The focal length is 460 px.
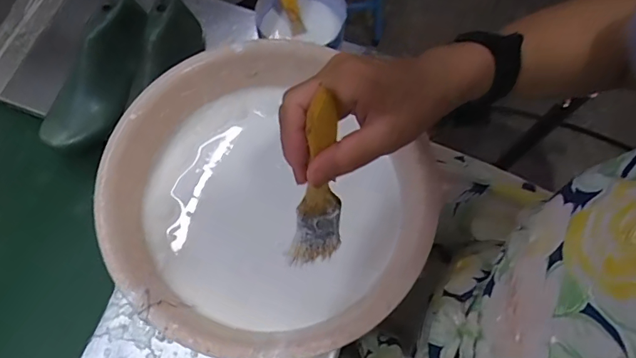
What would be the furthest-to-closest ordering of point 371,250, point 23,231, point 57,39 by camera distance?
point 57,39 > point 23,231 > point 371,250

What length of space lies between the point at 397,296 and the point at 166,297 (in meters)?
0.205

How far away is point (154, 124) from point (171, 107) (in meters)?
0.023

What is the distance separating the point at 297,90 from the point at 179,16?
348mm

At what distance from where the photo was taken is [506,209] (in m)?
0.526

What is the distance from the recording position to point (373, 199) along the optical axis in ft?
1.537

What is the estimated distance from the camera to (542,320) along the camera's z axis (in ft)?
0.933

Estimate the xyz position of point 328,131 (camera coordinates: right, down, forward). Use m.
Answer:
(0.007, -0.031, 0.297)

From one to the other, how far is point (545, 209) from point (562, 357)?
109mm

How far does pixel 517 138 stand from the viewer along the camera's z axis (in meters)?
1.111

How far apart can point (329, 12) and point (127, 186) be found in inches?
12.57

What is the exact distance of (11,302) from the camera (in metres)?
0.525

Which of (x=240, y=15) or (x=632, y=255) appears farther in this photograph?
(x=240, y=15)

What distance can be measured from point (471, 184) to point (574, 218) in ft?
0.978

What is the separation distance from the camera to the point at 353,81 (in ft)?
0.950

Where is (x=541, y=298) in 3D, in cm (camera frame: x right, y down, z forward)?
(14.0, 7.5, 29.0)

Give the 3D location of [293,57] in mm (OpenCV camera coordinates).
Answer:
(-26, -126, 481)

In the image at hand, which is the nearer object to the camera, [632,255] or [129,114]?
[632,255]

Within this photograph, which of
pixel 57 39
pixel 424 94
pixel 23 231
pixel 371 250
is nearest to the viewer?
pixel 424 94

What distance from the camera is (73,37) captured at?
1.962ft

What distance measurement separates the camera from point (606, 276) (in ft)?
0.832

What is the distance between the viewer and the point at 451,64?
35.1 cm

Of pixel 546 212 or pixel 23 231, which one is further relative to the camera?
pixel 23 231
